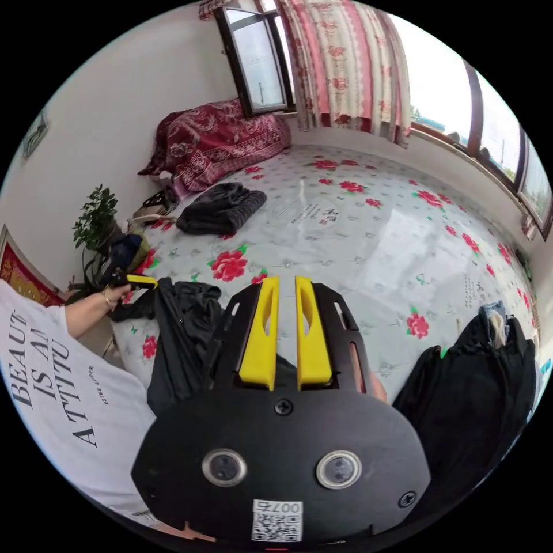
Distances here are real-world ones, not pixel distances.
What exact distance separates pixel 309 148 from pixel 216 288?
1774 millimetres

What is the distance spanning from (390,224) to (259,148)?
4.535 feet

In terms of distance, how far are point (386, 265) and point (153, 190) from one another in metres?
1.97

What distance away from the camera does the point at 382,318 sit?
0.46m

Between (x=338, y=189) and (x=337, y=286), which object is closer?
(x=337, y=286)

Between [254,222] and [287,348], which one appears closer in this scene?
[287,348]

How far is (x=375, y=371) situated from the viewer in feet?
1.25

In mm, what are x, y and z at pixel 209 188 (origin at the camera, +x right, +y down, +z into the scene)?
(-566, -789, 1148)

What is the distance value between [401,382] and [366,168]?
58.64 inches

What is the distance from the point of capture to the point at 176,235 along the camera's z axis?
84.7 centimetres

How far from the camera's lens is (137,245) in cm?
68.8

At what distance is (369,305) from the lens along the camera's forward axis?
490mm

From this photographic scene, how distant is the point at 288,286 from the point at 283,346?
209mm

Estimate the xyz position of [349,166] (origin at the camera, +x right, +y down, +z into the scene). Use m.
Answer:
(0.610, -0.982, 1.076)

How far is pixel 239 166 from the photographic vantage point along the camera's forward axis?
4.061 feet

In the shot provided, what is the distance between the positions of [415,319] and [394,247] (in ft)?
1.08

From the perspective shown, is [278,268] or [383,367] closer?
[383,367]

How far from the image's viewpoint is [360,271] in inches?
22.14

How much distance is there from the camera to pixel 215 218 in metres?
0.75

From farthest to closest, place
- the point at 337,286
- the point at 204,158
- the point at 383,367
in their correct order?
the point at 204,158 → the point at 337,286 → the point at 383,367

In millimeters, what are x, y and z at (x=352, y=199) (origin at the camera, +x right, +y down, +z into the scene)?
(446, -492, 818)

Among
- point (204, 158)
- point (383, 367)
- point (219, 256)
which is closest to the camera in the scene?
point (383, 367)

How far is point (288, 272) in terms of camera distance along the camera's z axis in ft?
1.99
